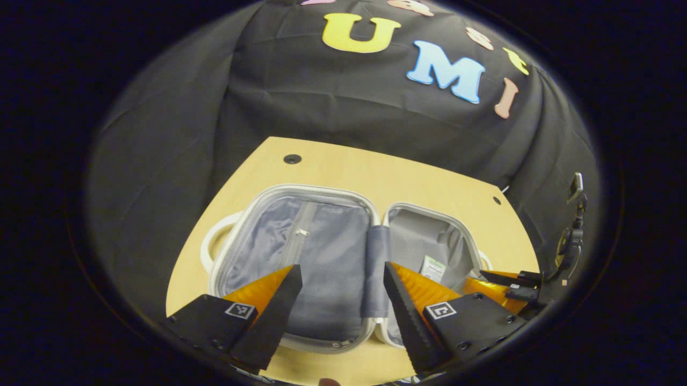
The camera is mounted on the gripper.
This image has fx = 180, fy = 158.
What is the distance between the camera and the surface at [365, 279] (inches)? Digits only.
9.3
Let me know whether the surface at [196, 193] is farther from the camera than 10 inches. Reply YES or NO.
YES.
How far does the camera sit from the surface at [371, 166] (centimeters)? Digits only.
60.7
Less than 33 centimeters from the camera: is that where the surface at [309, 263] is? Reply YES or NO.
YES.
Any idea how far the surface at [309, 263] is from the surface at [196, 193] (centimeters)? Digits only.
93.7
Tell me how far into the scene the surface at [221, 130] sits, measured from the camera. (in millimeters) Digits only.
794
